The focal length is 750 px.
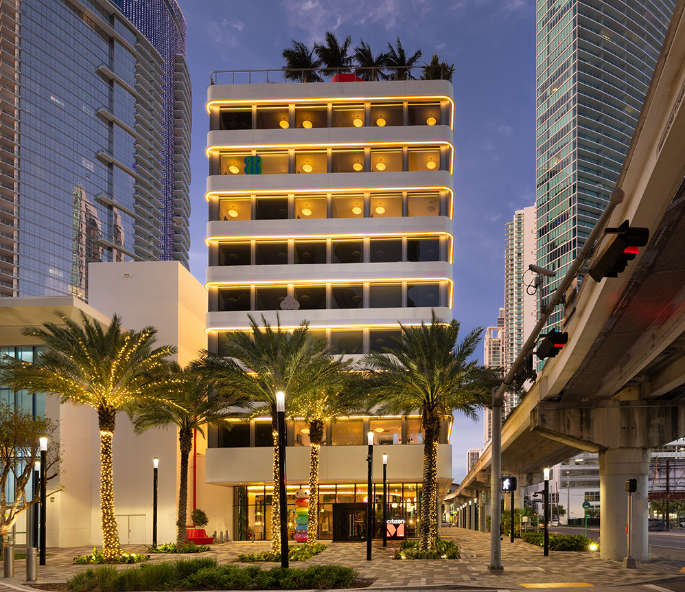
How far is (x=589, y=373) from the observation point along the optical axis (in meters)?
26.2

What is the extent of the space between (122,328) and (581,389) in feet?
108

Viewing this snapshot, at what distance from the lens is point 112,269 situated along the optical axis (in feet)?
171

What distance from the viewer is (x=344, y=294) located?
176ft

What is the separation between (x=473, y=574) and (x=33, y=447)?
24.9m

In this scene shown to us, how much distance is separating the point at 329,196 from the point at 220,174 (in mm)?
8362

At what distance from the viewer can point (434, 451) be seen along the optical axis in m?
37.0

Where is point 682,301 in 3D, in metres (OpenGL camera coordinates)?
(7.92, -0.13, -17.66)

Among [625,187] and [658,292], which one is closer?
[625,187]

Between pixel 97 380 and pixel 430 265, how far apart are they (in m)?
26.6

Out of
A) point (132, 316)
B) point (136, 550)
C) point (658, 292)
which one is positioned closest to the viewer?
point (658, 292)

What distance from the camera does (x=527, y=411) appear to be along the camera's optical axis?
36.9 metres

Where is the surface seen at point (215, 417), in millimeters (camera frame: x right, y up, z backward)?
(-7035, -6713, -41183)

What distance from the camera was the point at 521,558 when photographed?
35553mm

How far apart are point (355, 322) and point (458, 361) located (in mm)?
17545

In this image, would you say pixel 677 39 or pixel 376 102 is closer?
pixel 677 39

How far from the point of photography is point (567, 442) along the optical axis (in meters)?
34.8

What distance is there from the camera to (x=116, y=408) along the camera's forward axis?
3452 centimetres

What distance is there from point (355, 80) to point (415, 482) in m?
30.2

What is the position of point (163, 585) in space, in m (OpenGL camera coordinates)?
(-5.48, -8.81, -22.86)

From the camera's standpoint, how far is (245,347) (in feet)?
113

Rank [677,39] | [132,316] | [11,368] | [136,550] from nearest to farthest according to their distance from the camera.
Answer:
1. [677,39]
2. [11,368]
3. [136,550]
4. [132,316]

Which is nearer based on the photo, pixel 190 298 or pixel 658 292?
pixel 658 292
